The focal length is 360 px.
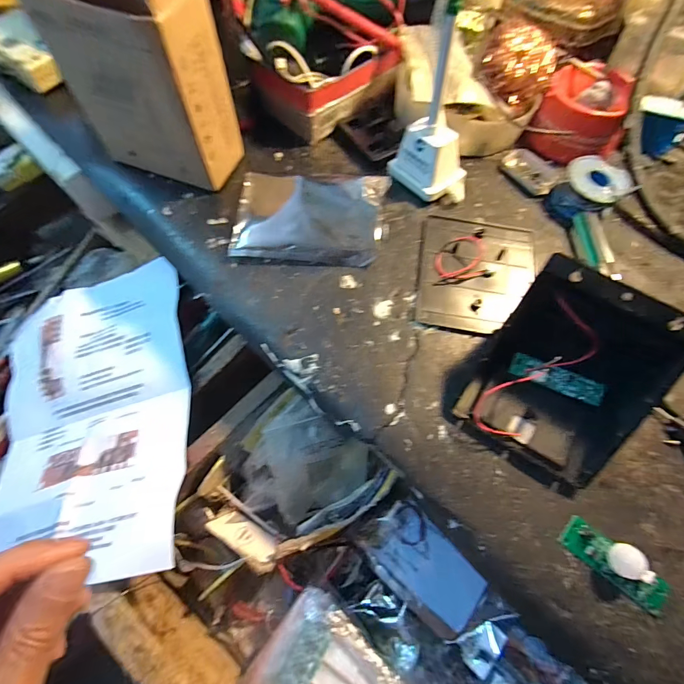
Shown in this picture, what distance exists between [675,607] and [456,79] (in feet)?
1.33

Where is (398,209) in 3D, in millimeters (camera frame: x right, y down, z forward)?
(51, -120, 330)

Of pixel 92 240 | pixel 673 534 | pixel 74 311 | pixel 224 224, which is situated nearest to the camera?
pixel 673 534

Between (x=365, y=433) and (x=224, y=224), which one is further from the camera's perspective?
(x=224, y=224)

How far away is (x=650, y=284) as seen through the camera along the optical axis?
304 mm

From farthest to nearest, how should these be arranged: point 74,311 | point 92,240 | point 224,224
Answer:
point 92,240 → point 74,311 → point 224,224

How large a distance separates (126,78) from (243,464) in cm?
31.6

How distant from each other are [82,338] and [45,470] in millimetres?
129

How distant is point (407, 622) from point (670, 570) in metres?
0.20

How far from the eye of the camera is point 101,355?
361 mm

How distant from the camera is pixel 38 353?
1.243 ft

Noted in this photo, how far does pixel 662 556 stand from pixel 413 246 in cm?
26.9

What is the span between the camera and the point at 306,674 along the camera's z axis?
0.28 metres

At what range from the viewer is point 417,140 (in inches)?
12.22

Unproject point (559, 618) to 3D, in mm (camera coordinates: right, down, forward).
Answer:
(130, 165, 217)

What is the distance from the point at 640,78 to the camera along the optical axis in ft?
1.02

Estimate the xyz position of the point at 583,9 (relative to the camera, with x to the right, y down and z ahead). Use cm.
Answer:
(23.8, -32.7, 35.7)

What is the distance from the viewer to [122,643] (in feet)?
0.85

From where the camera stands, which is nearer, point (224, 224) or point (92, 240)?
point (224, 224)

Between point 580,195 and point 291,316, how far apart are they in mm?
272

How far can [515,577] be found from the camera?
22.6cm

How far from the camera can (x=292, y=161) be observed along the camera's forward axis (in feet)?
1.17

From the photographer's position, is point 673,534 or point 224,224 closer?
point 673,534
